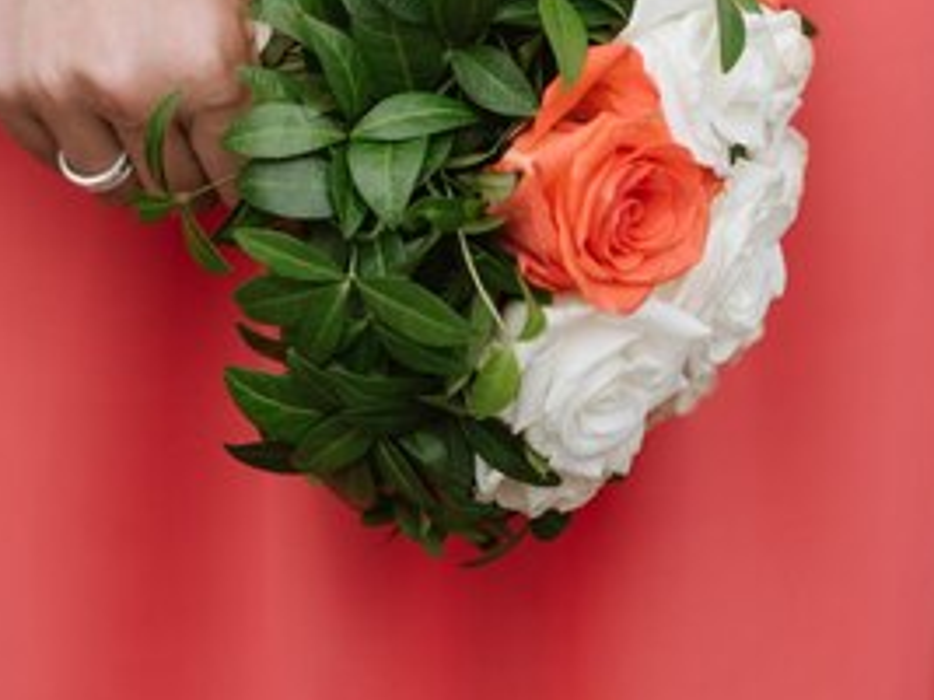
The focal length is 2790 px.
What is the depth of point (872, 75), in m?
0.762
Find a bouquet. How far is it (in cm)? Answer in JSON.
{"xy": [414, 145], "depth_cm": 66.4}
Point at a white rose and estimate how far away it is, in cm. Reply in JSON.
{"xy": [739, 260], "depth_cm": 68.6}
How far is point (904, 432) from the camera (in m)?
0.778
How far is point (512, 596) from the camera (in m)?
0.822
